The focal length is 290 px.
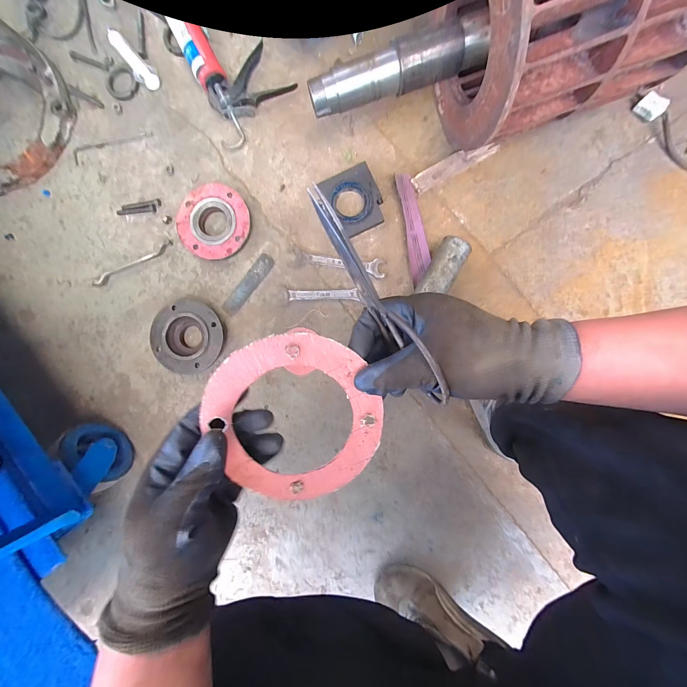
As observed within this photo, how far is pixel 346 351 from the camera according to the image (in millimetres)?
242

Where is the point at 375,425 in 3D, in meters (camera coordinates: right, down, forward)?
(0.028, 0.074, 0.260)

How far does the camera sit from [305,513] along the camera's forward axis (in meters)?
0.618

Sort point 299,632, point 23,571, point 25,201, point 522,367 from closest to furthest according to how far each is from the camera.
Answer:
point 522,367 → point 299,632 → point 23,571 → point 25,201

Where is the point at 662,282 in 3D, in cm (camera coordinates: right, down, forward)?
(63.8, -12.1, 58.0)

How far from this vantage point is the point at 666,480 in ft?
0.595

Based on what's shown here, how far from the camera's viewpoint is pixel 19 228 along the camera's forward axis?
669mm

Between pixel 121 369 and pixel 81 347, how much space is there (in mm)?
106

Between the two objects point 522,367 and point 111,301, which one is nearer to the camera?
point 522,367

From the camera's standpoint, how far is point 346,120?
0.622 meters

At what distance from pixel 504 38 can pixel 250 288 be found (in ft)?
1.839

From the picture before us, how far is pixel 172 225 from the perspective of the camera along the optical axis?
64.5 centimetres

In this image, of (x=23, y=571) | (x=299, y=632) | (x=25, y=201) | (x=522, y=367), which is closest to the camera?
(x=522, y=367)

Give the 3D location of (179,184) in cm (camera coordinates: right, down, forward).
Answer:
(-36.5, -35.5, 64.7)

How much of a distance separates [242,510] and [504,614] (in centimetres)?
58.3

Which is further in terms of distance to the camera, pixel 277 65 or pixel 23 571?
pixel 277 65

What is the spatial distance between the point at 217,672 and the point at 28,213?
952 mm

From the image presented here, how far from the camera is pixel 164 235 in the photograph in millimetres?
645

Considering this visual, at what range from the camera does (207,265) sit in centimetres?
63.7

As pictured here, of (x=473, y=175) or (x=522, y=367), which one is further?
(x=473, y=175)

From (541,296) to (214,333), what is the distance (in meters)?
0.682

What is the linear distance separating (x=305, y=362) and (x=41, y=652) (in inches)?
23.29

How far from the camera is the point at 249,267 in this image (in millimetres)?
635
